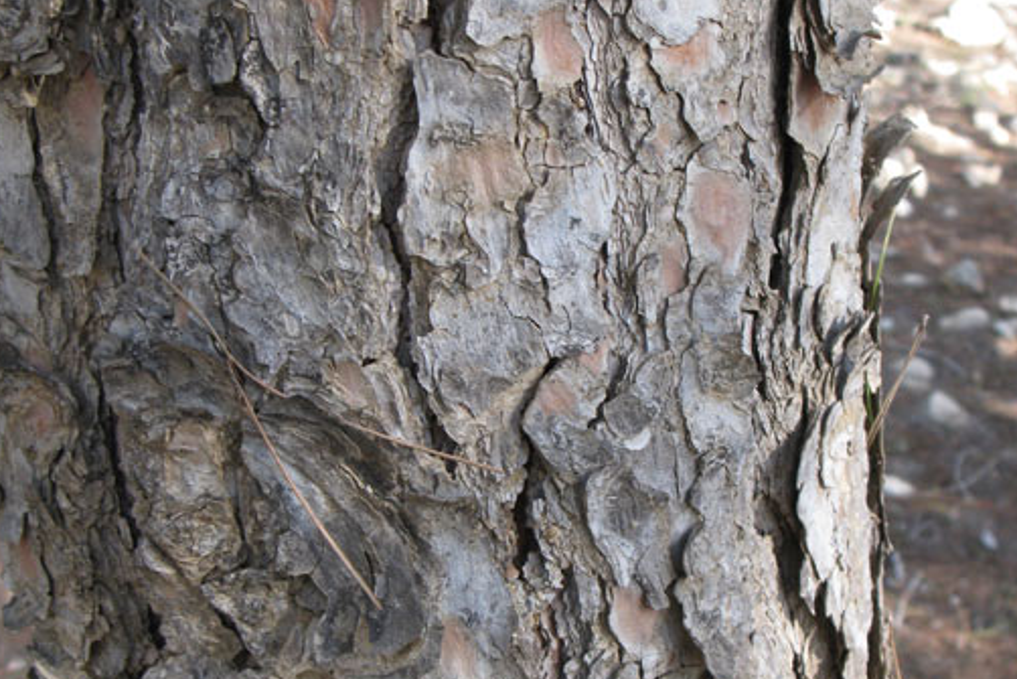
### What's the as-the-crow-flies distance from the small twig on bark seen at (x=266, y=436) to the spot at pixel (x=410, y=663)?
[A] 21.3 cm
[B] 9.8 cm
[B] 9.8 cm

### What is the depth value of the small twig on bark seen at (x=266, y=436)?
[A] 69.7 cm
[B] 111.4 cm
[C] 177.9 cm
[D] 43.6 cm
[A] 69.7 cm

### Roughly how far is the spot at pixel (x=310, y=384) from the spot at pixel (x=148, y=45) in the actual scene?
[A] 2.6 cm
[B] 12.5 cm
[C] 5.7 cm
[B] 12.5 cm

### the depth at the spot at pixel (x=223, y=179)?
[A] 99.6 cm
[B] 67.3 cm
[B] 67.3 cm

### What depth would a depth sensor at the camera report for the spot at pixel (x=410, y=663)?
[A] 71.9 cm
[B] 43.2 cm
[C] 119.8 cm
[A] 71.9 cm

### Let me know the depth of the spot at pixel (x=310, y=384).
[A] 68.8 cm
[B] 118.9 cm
[A] 68.8 cm

